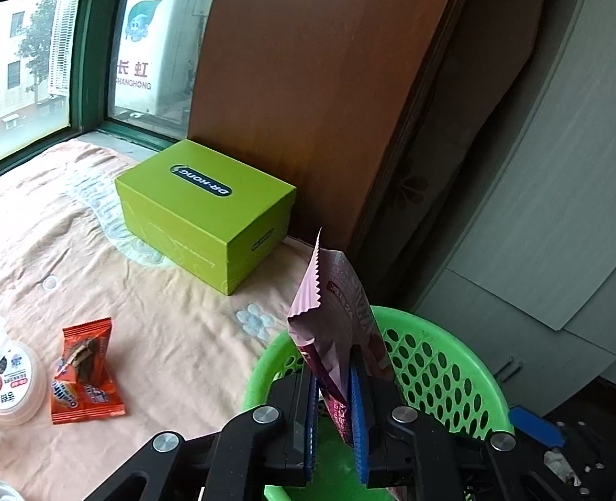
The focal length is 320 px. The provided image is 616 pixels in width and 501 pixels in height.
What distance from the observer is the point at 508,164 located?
0.508 meters

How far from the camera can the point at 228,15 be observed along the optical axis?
1.130 ft

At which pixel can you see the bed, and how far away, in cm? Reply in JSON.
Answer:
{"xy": [163, 336], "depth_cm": 31.4}

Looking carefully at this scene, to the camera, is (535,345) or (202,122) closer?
(202,122)

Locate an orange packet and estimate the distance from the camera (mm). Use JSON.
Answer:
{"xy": [87, 373], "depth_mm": 231}

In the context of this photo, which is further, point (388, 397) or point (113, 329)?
point (113, 329)

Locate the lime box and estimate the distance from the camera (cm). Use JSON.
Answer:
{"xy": [208, 210], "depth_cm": 35.1}

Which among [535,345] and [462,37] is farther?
[535,345]

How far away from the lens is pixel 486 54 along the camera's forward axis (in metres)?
0.490

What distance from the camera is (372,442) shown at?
0.068m

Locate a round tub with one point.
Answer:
(14, 383)

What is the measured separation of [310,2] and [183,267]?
0.369 meters

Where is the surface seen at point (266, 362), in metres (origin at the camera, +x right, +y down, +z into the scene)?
(-0.038, 0.100, 0.277)

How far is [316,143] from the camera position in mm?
405

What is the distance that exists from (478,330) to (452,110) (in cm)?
53.6

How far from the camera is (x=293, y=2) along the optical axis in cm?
31.2

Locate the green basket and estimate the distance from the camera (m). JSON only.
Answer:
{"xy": [440, 362], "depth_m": 0.348}

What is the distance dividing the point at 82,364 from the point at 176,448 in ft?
0.824

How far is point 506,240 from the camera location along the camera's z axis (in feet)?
1.897

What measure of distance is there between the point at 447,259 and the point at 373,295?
0.304 metres

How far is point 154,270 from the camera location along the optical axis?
38.3cm

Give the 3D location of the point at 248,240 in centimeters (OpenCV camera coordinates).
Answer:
(-6.7, -1.2, 36.3)

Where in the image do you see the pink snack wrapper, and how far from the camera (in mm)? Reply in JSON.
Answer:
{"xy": [338, 336], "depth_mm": 105}
